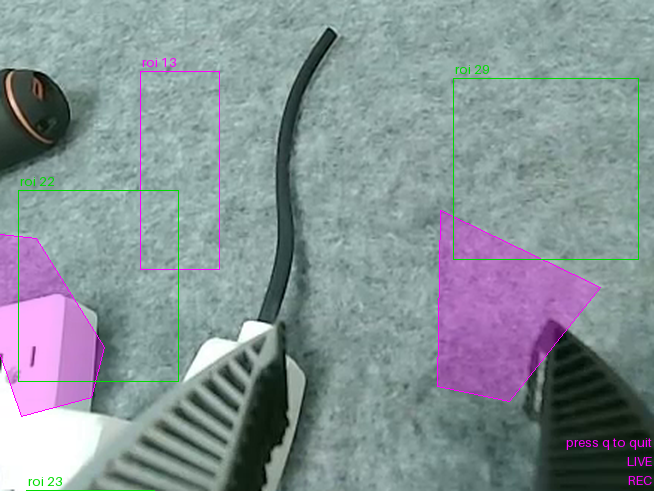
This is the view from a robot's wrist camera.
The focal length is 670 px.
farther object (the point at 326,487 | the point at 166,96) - the point at 166,96
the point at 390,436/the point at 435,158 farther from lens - the point at 435,158
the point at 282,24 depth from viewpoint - 28.3 cm
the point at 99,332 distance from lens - 23.3 cm
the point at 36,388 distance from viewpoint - 20.4 cm
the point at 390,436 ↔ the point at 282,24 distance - 18.1 cm
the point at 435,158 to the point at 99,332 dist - 12.7 cm
